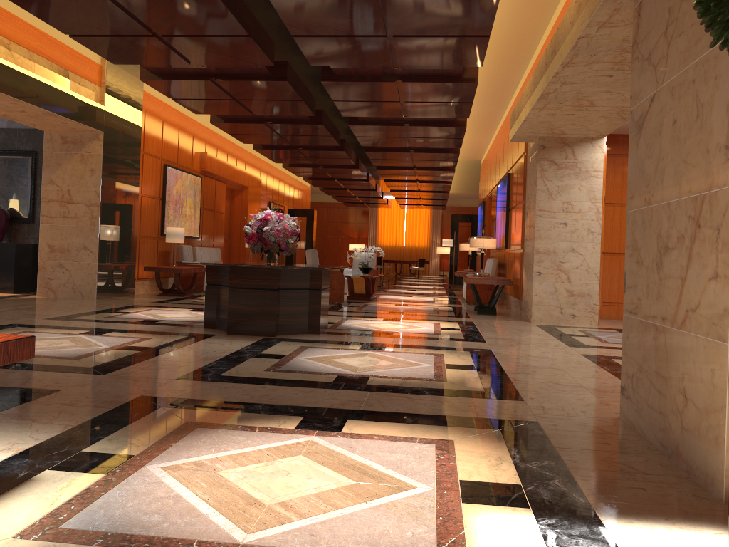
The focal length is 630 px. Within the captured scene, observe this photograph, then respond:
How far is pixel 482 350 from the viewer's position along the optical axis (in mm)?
6146

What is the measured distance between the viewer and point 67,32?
716cm

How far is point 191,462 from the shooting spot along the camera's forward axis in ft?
8.51

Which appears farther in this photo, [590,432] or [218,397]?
[218,397]

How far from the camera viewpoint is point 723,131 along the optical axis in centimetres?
248

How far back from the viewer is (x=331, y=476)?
2.49m

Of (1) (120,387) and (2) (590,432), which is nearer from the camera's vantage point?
(2) (590,432)

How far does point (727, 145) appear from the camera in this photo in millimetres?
2440

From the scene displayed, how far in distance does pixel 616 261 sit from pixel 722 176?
322 inches

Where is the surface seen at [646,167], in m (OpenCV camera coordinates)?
(1.51, -0.43, 3.37)

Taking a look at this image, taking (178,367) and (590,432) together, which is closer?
(590,432)

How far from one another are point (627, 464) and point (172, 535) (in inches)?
76.8

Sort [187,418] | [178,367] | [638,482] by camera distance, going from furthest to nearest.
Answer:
[178,367] > [187,418] > [638,482]

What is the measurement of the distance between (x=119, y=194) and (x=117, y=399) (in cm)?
803

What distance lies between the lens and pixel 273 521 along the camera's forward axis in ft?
6.76

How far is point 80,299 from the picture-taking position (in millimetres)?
10172

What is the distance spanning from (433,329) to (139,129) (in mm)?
6974

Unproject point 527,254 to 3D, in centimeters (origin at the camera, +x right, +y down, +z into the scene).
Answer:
(255, 10, 984)

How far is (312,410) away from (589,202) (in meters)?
6.85

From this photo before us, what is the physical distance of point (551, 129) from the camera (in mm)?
8788

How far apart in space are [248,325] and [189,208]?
8096 mm

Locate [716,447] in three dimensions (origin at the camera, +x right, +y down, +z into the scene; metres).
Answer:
(1.36, 0.77, 2.44)

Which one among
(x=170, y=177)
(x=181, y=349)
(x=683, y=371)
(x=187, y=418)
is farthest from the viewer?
(x=170, y=177)
